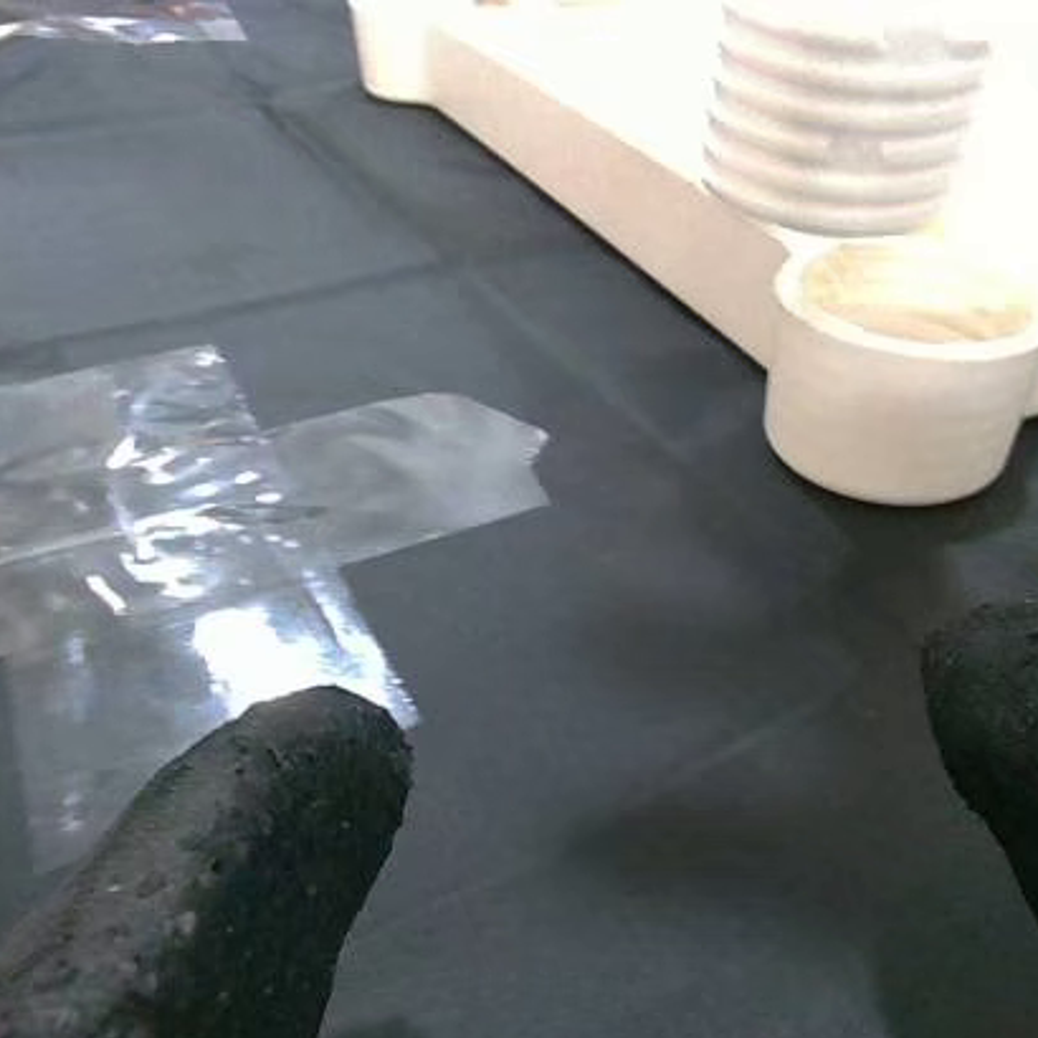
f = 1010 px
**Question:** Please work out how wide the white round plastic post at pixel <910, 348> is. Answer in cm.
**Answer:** 5.4 cm

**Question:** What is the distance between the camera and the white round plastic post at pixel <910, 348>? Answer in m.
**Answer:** 0.197 m

